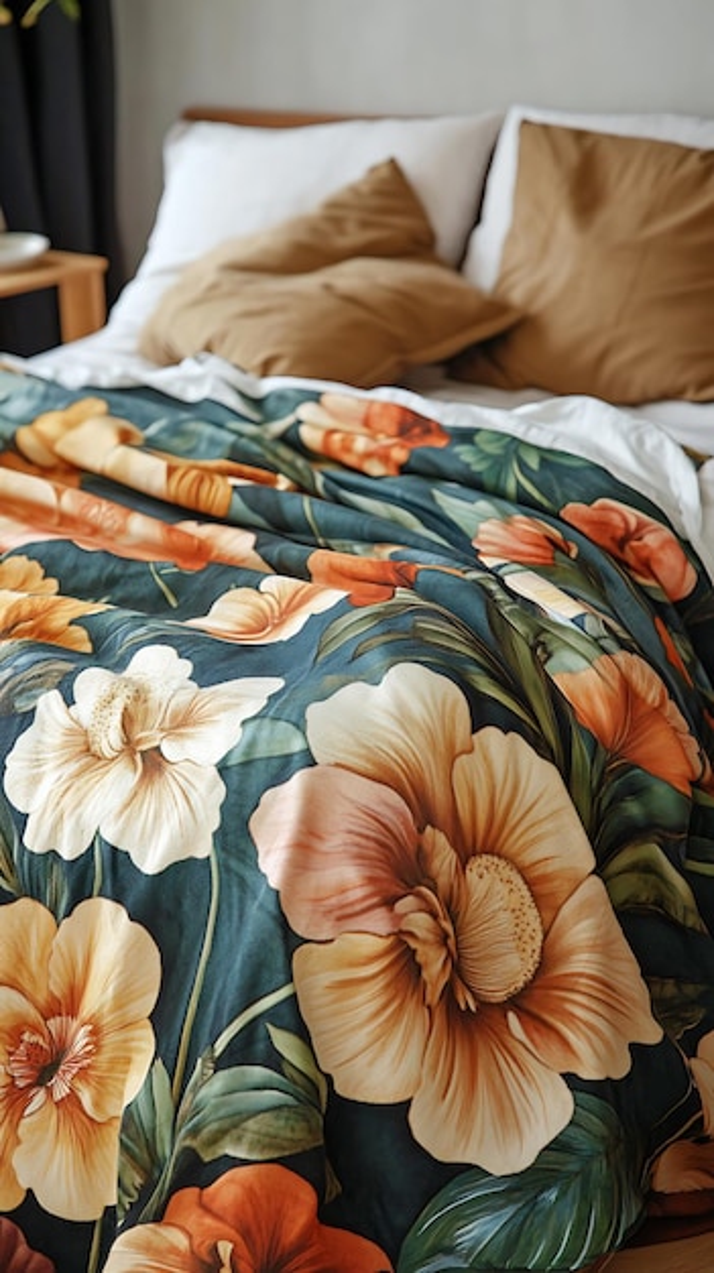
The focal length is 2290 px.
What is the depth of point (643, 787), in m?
2.511
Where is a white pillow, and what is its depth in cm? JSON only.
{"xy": [298, 182], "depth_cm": 411.8}
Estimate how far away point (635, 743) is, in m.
2.549
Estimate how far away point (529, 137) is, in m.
3.839
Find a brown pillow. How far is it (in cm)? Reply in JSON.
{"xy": [326, 295], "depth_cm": 360.7}
